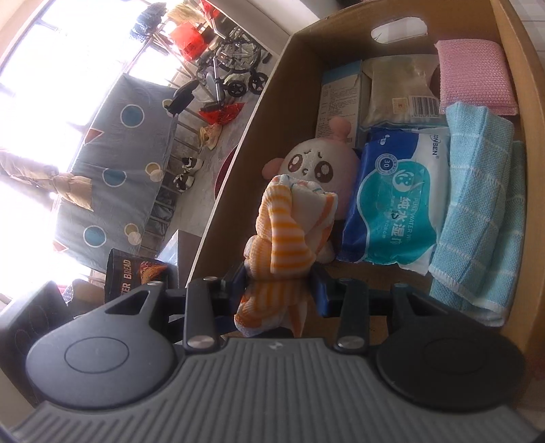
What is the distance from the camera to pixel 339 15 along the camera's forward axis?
25.9 centimetres

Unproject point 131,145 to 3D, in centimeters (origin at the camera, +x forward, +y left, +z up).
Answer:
(214.2, 142.6, 62.9)

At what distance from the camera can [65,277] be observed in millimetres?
2014

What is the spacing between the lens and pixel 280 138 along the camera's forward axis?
1.013 feet

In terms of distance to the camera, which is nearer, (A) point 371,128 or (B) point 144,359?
(B) point 144,359

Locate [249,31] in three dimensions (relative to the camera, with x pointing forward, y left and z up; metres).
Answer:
(1.359, 0.183, 1.157)

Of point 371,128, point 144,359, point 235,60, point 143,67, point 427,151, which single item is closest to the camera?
point 144,359

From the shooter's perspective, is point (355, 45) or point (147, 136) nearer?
point (355, 45)

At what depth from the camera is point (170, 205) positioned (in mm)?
2617

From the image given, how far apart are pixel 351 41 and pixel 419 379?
0.382 m

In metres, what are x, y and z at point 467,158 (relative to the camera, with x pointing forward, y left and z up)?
(0.170, -0.162, 0.043)

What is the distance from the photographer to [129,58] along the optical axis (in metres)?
1.932

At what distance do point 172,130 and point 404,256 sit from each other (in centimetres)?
260.6

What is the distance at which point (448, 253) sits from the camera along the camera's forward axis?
0.158 metres

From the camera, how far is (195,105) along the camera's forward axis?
91.85 inches

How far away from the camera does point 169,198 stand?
8.599 feet

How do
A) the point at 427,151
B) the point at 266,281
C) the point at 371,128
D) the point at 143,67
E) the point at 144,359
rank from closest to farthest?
the point at 144,359 < the point at 266,281 < the point at 427,151 < the point at 371,128 < the point at 143,67

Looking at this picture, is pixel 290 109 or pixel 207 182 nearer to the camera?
pixel 290 109

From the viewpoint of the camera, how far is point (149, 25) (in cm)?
163.3

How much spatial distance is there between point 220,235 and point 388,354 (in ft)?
0.774

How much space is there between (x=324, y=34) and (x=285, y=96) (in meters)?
0.119

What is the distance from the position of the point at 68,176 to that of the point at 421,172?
2.081 meters

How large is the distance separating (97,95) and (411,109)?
2.708 metres
